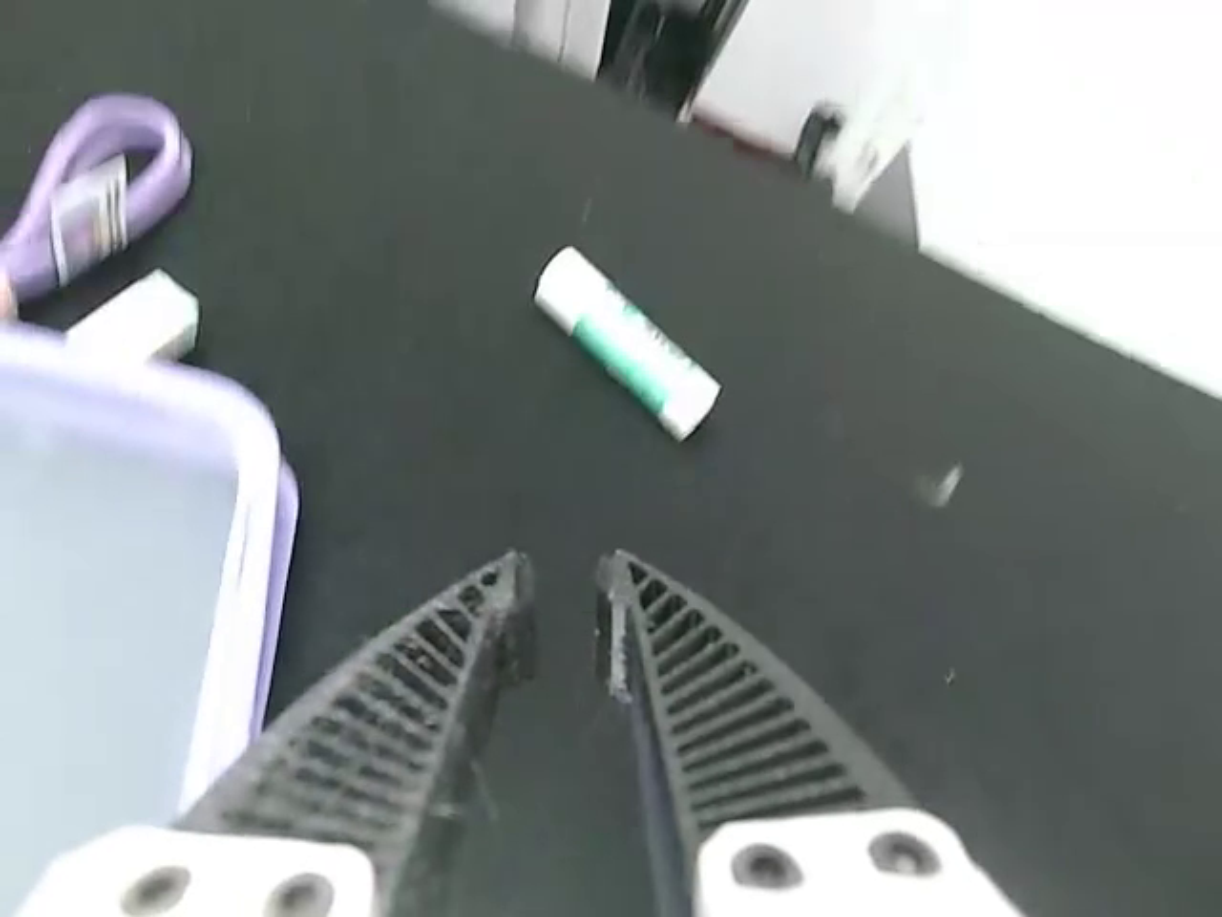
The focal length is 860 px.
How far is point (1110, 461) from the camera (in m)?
0.411
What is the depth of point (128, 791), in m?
0.198
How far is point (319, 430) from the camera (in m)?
0.267
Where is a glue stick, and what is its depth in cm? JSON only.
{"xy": [627, 341], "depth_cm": 31.7}
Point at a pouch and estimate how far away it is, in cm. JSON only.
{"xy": [117, 554], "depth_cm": 22.4}
